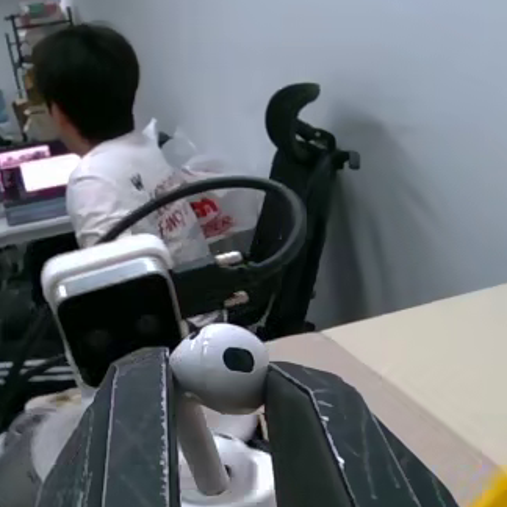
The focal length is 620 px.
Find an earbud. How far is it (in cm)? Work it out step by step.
Position in the image: (221, 363)
Edges: (219, 324), (219, 412)
Span in the image = 412 − 324 = 88 px
Real span ≈ 1.4 cm
Distance = focal length × real span ÷ span in the image = 620 × 1.4 ÷ 88 = 9.9 cm
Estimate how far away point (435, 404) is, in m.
0.598
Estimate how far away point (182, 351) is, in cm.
10.1
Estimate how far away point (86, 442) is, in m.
0.071
